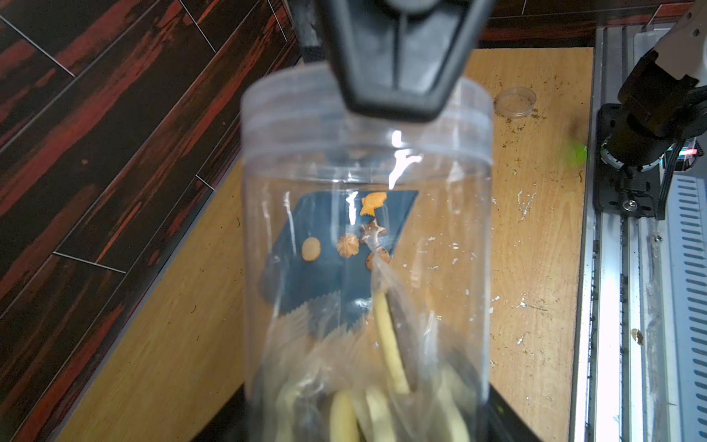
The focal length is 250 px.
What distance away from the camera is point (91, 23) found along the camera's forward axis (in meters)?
0.364

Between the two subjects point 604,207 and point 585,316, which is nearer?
point 585,316

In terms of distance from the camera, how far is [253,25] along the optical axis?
0.607 meters

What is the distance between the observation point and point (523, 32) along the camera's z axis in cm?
55.4

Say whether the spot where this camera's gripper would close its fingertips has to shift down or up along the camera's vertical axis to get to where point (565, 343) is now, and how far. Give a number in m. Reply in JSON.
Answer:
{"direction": "down", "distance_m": 0.090}

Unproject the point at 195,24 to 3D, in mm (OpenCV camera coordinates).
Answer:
(-331, -369, 489)

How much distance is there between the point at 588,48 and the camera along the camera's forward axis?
501 millimetres

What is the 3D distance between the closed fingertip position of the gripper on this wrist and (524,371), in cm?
31.4

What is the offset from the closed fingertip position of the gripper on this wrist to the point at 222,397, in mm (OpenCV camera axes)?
(-214, 198, 282)

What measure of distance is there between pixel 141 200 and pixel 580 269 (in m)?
0.731

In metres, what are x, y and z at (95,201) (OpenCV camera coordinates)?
(-0.438, -0.034, 0.405)

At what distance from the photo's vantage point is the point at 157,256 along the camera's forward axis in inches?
20.11

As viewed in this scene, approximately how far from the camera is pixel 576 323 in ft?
1.033

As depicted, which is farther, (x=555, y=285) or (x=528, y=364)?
(x=555, y=285)

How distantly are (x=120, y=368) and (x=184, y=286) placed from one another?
0.159 m

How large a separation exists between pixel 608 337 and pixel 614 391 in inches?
2.12

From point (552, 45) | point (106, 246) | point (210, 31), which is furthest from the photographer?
point (552, 45)

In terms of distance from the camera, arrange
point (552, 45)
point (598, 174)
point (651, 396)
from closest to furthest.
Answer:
point (651, 396) < point (598, 174) < point (552, 45)

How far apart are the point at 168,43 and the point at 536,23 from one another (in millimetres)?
745

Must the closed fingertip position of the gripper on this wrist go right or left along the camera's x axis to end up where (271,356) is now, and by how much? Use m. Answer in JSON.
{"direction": "left", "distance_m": 0.022}

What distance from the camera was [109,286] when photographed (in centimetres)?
44.6

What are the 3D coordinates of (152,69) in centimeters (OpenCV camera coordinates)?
(-37.4, -25.8, 44.1)

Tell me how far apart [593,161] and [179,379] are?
749mm

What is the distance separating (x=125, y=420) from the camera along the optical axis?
0.398m

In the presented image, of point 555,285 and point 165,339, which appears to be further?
point 165,339

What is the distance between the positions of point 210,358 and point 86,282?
24.2 cm

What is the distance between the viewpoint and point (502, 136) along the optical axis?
1.501ft
